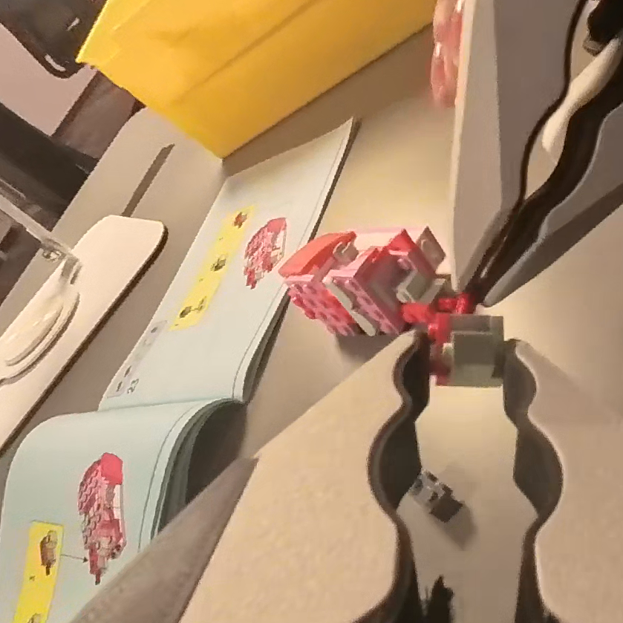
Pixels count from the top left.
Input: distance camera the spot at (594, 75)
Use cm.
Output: It's 16.0 cm away.
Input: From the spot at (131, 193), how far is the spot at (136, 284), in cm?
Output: Looks like 16.6 cm.
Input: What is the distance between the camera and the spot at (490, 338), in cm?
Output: Looks like 12.9 cm.
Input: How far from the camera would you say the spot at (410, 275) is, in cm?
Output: 23.5 cm from the camera.
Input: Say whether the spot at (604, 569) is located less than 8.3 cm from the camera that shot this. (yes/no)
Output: Yes.
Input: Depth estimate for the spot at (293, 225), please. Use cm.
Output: Maybe 36.3 cm.
